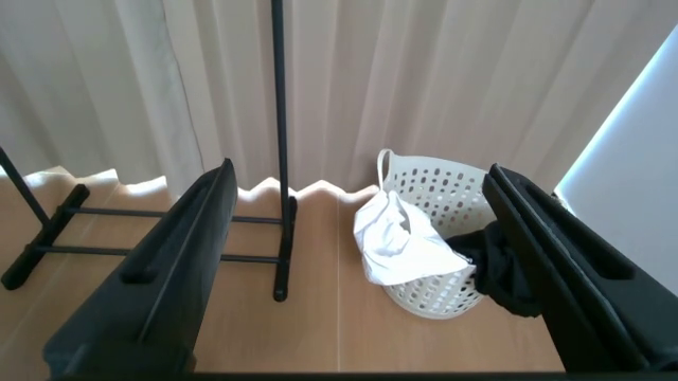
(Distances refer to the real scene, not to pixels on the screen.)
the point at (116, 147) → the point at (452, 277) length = 1.113 m.
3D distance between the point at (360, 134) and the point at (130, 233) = 0.822 m.
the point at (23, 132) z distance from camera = 1.135 m.
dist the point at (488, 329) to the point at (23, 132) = 1.619 m.
